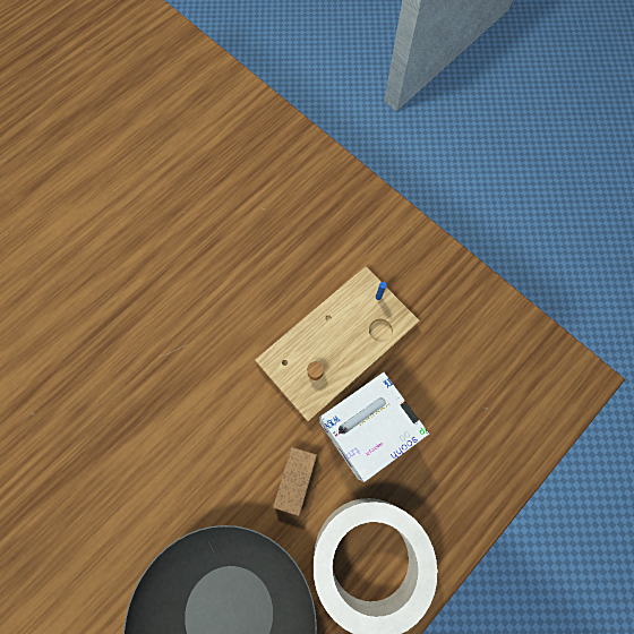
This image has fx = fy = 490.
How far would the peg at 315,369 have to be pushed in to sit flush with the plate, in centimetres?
1.8
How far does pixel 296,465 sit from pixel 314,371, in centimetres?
9.4
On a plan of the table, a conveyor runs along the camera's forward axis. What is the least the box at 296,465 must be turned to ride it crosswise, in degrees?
73
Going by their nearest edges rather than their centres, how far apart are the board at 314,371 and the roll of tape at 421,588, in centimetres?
8.8
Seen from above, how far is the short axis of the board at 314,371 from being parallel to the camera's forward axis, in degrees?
42
